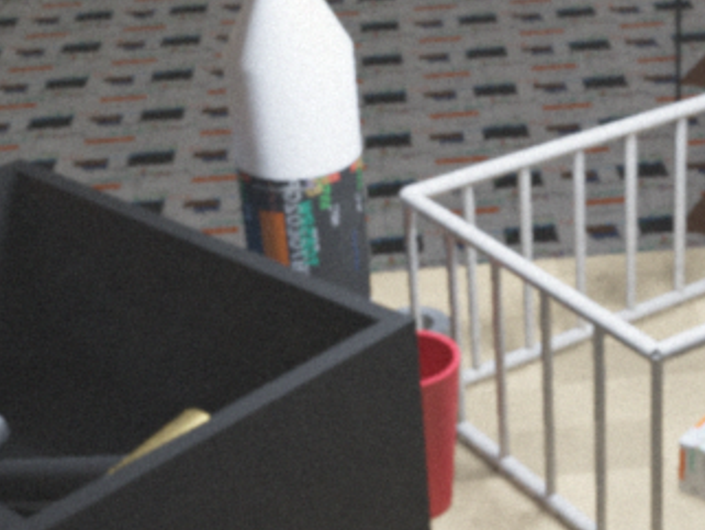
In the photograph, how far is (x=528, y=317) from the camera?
1156 mm

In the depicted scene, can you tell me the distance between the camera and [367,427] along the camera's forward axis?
0.895 metres

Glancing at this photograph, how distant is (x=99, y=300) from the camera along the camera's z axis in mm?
1117

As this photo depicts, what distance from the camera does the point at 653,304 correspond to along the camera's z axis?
1.214 meters

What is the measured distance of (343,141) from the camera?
44.25 inches

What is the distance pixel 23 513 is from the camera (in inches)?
41.70
